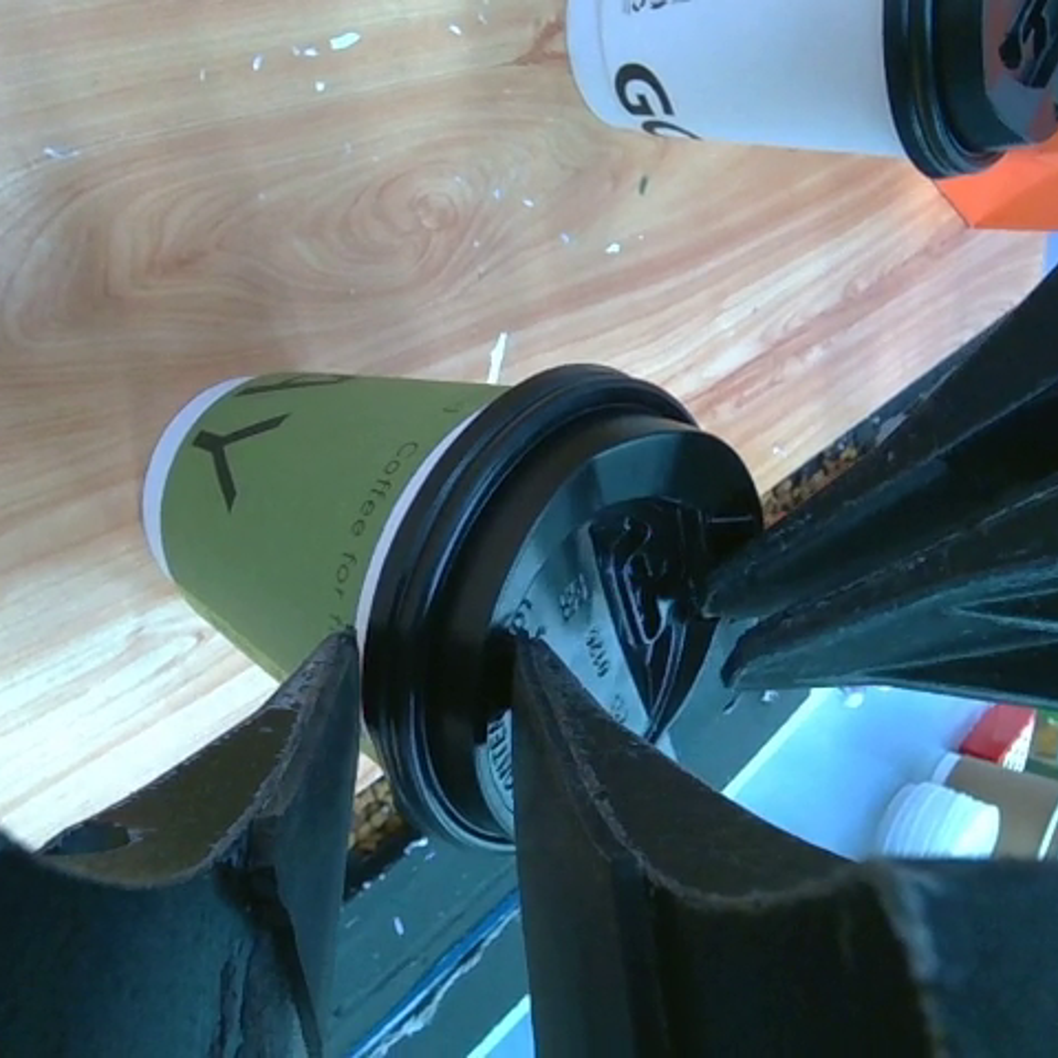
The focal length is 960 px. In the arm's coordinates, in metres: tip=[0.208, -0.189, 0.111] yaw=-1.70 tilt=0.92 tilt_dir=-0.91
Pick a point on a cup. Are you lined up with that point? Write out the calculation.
Cup: at (935, 82)
Going straight down, the gripper lands at: (244, 565)
Gap right in the picture ≈ 0.147 m
Gap up in the picture ≈ 0.099 m
Picture right, in the arm's axes = (cos(yaw), sin(yaw)) = (cos(-1.70), sin(-1.70)) = (-0.129, -0.992)
Picture up, in the arm's axes = (-sin(yaw), cos(yaw)) = (0.992, -0.129)
Move = gap right × picture right + gap up × picture up = 0.147 × (-0.129, -0.992) + 0.099 × (0.992, -0.129) = (0.079, -0.159) m
Goal = tip + move = (0.208, -0.189) + (0.079, -0.159) = (0.287, -0.348) m
Distance to move = √(0.079² + (-0.159)²) = 0.178 m
Lined up (within 0.02 m)? 0.178 ≥ 0.02, so no
